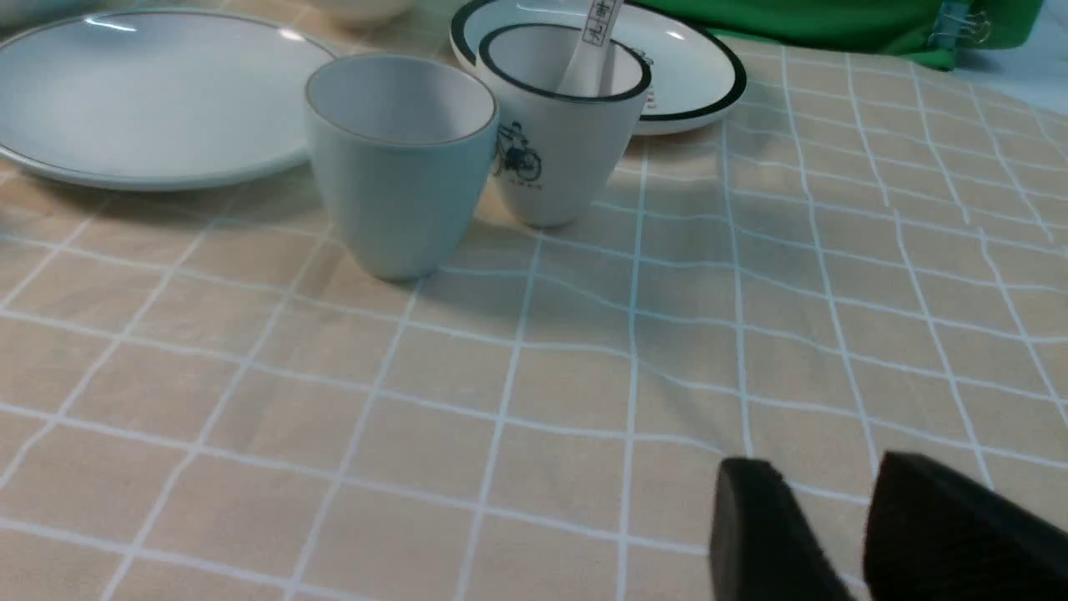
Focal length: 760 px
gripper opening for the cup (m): 0.069
